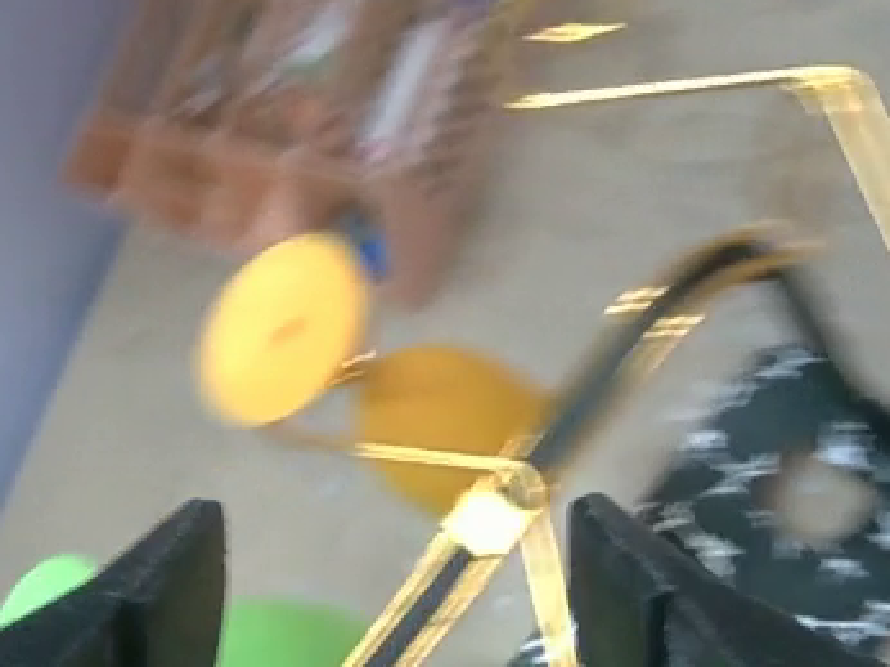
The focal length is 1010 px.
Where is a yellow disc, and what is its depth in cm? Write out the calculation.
Location: (286, 323)
Edge pixels: (208, 404), (357, 254)
Size in pixels = sqrt((357 - 208)^2 + (404 - 254)^2) = 211 px
Real size ≈ 8.1 cm
Distance from the camera = focal length * real size / size in pixels = 1010 * 8.1 / 211 = 38.8 cm
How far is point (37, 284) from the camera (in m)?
0.893
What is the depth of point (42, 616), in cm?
9.7
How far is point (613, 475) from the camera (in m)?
0.599
